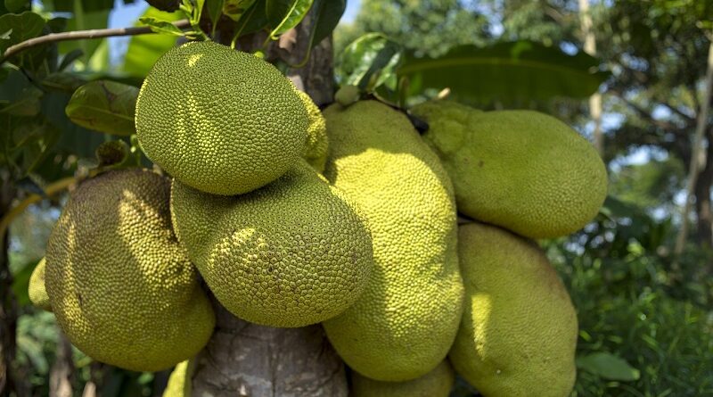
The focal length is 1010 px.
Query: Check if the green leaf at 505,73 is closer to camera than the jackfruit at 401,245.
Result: No.
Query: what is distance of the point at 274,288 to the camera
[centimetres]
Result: 157.0 centimetres.
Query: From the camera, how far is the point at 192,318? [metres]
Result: 1.784 metres.
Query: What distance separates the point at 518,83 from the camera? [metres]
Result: 2.907 metres.
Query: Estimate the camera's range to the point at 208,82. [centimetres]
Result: 156.9 centimetres.
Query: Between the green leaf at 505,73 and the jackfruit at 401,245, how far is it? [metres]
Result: 1.239 metres.
